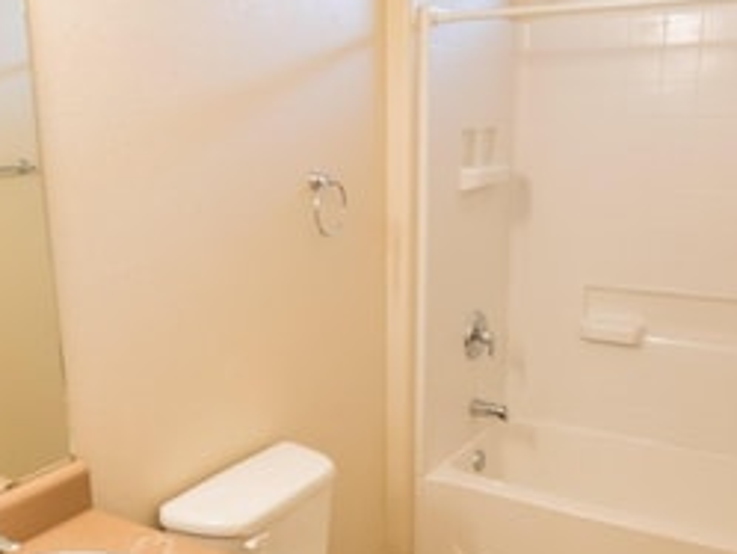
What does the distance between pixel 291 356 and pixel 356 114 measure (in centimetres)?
70

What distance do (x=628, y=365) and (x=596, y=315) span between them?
23 centimetres

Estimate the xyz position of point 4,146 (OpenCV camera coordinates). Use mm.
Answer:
(-610, -212, 1348)

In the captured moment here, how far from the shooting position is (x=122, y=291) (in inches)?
62.3

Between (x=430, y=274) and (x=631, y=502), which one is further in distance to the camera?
(x=631, y=502)

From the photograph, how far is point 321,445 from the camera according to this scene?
2.26m

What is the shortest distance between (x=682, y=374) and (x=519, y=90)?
3.99 feet

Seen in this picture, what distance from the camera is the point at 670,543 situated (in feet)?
7.76

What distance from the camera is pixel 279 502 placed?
1730mm

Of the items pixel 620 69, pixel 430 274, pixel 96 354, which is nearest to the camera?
pixel 96 354

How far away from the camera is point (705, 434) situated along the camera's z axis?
312 cm

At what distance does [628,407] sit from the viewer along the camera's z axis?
323 centimetres

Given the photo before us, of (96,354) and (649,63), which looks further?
(649,63)

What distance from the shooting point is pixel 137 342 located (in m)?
1.63

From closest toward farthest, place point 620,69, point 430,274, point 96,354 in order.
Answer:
point 96,354, point 430,274, point 620,69

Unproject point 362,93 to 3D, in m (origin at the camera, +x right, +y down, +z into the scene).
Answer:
(-0.03, -0.49, 2.33)

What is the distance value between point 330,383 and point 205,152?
0.80 meters

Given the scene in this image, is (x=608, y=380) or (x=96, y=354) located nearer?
(x=96, y=354)

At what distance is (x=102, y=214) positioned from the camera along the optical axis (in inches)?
60.2

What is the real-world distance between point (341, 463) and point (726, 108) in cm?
177

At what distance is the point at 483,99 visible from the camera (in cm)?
295

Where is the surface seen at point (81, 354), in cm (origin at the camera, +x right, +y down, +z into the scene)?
(-54, 15, 150)

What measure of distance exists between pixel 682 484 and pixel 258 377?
188cm
